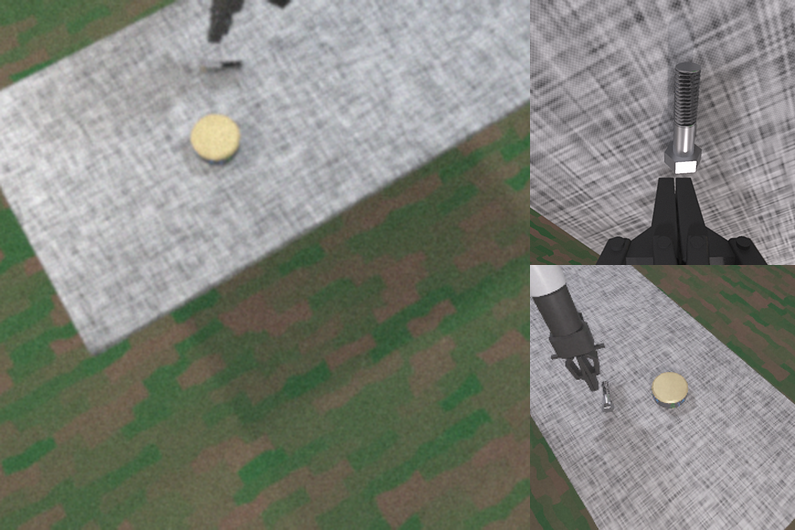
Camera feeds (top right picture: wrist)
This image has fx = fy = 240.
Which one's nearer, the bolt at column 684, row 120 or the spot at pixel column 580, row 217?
The bolt at column 684, row 120
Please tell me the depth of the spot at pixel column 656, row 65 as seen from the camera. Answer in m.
About 0.154m
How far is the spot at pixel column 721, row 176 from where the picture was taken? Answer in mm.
About 222mm
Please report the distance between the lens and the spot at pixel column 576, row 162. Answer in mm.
About 195mm
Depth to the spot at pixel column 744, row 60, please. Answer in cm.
About 15.8cm
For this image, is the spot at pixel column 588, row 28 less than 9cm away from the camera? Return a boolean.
False
